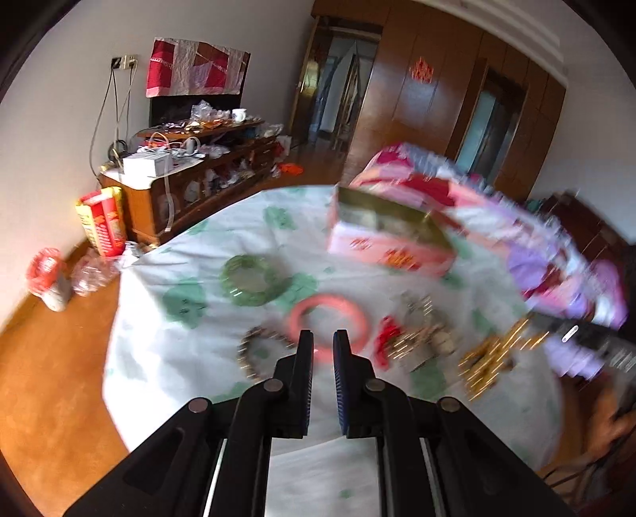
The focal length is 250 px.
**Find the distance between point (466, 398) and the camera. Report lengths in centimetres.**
20.0 cm

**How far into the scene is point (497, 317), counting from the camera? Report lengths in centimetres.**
31.0 cm

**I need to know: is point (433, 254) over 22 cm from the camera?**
Yes

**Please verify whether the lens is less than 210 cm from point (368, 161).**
No

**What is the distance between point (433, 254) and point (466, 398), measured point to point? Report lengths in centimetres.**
20.8 cm

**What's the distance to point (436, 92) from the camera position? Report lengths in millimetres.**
2174 mm

